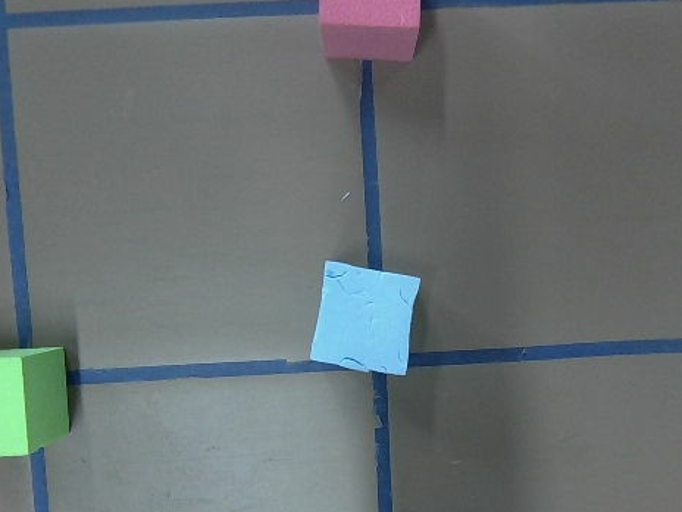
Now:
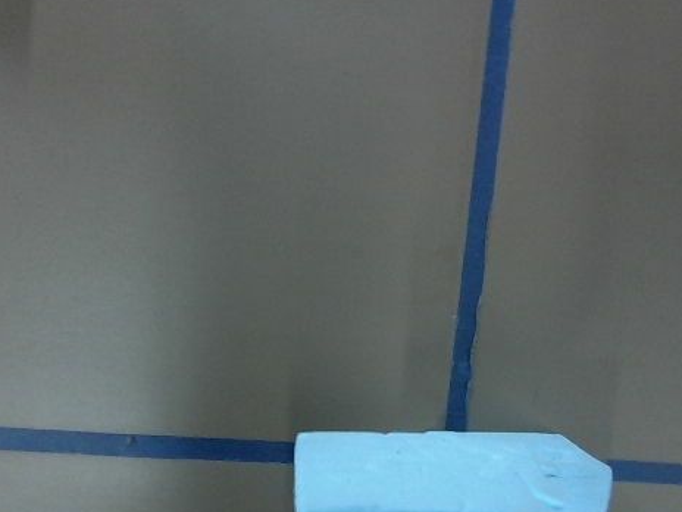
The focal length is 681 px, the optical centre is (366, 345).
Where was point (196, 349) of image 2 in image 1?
[558, 290]
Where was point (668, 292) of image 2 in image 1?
out of view
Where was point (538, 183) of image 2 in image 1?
out of view
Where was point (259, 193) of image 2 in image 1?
[588, 190]
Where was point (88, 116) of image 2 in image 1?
[484, 158]
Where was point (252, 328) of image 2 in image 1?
[590, 273]
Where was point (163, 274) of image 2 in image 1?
[535, 246]
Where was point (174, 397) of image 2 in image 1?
[547, 321]
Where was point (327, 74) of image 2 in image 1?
[622, 113]
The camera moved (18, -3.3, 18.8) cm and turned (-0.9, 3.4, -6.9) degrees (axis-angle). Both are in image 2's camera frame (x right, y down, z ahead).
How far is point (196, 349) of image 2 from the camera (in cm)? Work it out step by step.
Same point in image 1: (558, 290)
Lens distortion: small
With the camera's turn undone = (558, 290) rotated by (0.9, -3.4, 6.9) degrees = (521, 301)
Disparity in x = 521 - 196 = 325 px
Pixels from centre = 521 - 366 = 155 px
Depth = (focal length · move right - pixels from centre · move ahead) / disparity = (681 · 18 - 155 · 18.8) / 325 = (12258 - 2914) / 325 = 9344 / 325 = 28.8 cm
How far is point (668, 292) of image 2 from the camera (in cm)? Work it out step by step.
Same point in image 1: out of view, so can't triangulate
Depth ≈ 29.9 cm
